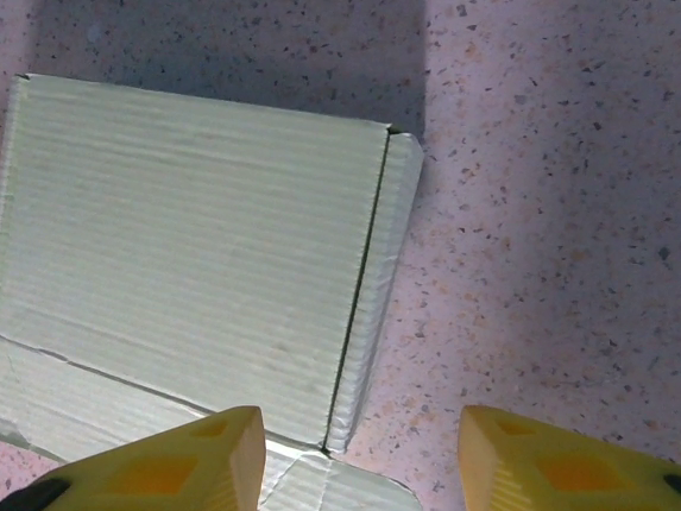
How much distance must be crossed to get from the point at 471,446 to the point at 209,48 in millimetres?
188

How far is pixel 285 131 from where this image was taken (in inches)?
5.75

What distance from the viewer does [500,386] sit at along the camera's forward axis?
167mm

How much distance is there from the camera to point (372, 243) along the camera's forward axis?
0.453 feet

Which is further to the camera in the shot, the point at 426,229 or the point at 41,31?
the point at 41,31

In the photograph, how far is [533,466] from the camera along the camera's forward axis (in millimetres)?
66

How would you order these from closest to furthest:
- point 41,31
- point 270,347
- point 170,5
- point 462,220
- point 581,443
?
point 581,443 → point 270,347 → point 462,220 → point 170,5 → point 41,31

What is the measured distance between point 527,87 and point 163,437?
15.8cm

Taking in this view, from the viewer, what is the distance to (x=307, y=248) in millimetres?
144

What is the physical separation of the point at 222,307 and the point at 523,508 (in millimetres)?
114

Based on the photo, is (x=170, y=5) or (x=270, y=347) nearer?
(x=270, y=347)

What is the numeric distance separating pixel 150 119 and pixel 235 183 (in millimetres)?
40

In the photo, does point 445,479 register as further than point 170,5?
No

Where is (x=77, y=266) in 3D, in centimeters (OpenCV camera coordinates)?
(-9.5, 0.4, 17.0)

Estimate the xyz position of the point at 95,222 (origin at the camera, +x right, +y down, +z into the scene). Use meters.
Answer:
(-0.087, -0.012, 0.167)

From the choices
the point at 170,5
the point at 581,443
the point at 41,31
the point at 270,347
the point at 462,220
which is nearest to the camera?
the point at 581,443

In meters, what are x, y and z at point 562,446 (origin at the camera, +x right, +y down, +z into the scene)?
(0.034, 0.030, 0.070)

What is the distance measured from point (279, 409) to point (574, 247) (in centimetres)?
11.4

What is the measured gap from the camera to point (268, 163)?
148 mm

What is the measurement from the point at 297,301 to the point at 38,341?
0.106 meters

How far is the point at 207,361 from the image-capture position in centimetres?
15.5

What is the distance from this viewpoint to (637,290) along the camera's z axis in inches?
6.08

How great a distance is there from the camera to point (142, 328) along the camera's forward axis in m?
0.162
